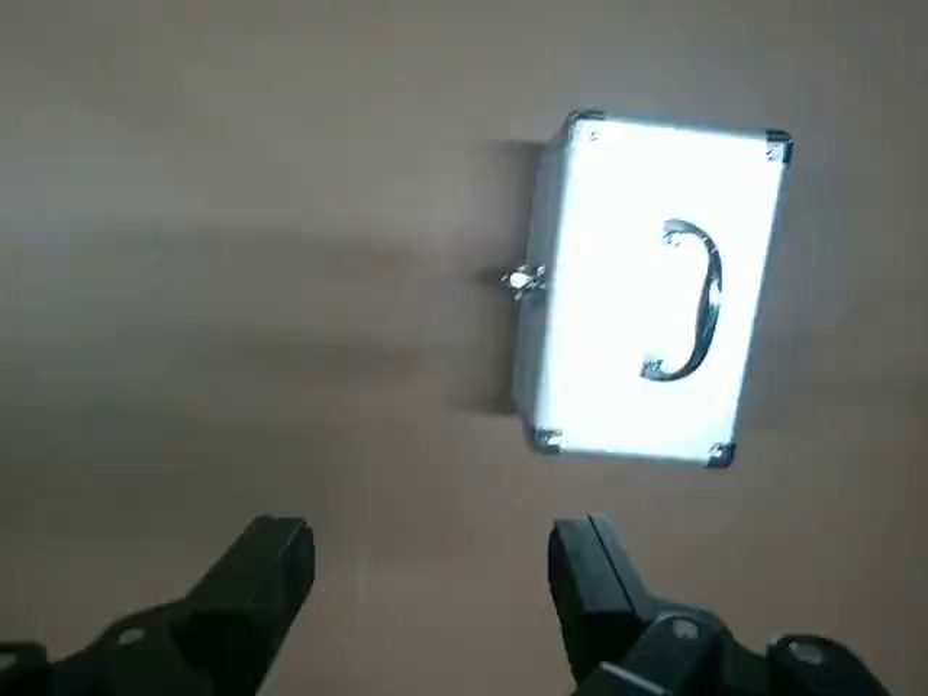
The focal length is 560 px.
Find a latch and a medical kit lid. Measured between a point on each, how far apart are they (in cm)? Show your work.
Latch: pixel (522, 280), depth ≈ 45.2 cm
Medical kit lid: pixel (609, 335), depth ≈ 42.6 cm
Gap across the image ≈ 7.8 cm
Depth gap = 45.2 - 42.6 = 2.6 cm
Total distance = sqrt(gap across the image^2 + depth gap^2) = sqrt(7.8^2 + 2.6^2) = 8.2 cm
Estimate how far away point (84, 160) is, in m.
0.51
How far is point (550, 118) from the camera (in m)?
0.52
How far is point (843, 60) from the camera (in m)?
0.52
